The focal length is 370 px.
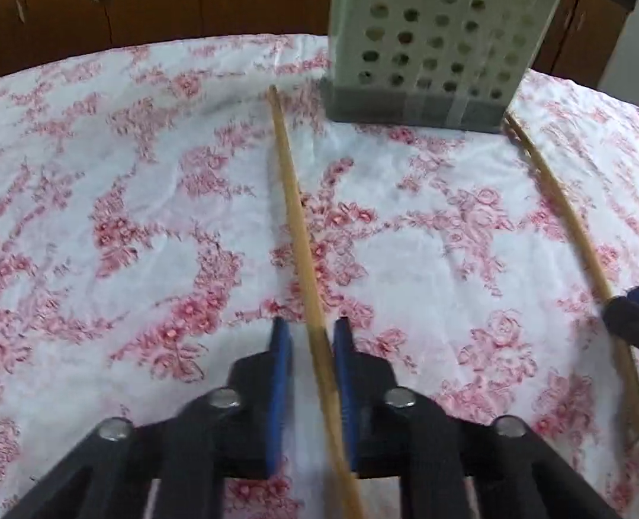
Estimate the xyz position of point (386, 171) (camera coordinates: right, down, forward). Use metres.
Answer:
(0.036, -0.046, 0.187)

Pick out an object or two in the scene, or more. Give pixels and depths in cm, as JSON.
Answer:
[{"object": "grey perforated utensil holder", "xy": [444, 27], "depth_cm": 16.0}, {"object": "table", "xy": [47, 240], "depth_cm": 14.2}]

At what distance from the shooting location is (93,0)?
2.912 ft

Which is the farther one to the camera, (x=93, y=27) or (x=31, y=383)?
(x=93, y=27)

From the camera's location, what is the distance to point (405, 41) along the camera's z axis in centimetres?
16.8

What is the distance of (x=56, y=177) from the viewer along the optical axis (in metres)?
0.166

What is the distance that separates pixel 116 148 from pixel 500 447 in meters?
0.223

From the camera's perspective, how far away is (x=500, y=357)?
0.131 meters

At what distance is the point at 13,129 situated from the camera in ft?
0.628

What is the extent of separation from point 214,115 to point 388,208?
122 millimetres

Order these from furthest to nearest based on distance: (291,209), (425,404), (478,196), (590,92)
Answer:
(590,92), (478,196), (291,209), (425,404)

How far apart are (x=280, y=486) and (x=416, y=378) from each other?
0.061m

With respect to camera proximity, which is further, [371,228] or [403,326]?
[371,228]

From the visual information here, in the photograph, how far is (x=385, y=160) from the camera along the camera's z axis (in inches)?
7.51

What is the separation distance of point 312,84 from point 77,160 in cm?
16.4

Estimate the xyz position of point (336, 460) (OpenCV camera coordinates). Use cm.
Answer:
(0.6, 6.6, 10.7)

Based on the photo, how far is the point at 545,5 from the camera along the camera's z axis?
0.458ft

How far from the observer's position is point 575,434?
0.365 ft
